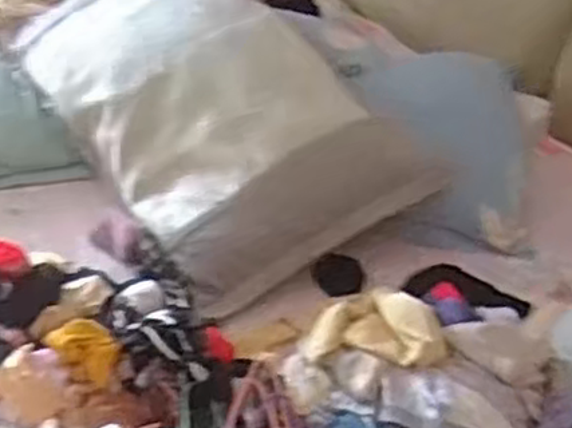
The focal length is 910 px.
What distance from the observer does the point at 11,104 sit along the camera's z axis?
4.917ft

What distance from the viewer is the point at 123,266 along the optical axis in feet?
4.320

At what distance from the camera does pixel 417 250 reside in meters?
1.479

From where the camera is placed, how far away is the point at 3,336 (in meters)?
1.094

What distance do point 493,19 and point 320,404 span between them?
98.8 centimetres

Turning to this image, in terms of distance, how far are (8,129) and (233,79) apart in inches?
15.73

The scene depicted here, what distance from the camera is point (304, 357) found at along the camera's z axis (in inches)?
46.71

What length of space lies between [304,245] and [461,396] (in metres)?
0.340

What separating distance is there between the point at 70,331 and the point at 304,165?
42.2 centimetres

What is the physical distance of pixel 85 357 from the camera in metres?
1.067

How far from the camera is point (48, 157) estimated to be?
4.879 feet

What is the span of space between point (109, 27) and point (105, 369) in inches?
25.98

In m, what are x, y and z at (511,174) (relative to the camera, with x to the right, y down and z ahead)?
(0.342, -0.060, 1.428)

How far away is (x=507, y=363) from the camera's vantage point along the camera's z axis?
1.087 metres

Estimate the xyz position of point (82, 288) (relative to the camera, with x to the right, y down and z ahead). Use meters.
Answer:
(-0.276, 0.101, 1.211)

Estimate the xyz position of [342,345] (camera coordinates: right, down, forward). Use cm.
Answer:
(7.2, 17.0, 118.3)

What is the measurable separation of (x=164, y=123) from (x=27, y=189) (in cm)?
28.0

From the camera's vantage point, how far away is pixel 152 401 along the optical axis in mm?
1048
